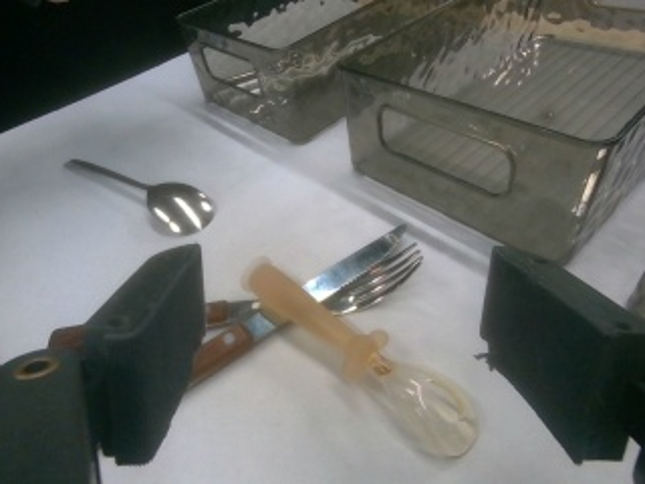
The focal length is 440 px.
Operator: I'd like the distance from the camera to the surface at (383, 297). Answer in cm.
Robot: 23.0cm
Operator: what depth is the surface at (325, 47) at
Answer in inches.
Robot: 12.3in
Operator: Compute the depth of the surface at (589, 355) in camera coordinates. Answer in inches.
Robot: 2.8in
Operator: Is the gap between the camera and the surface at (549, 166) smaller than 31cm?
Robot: Yes
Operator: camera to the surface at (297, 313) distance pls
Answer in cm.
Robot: 21.0cm
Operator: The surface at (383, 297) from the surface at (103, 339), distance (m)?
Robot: 0.179m
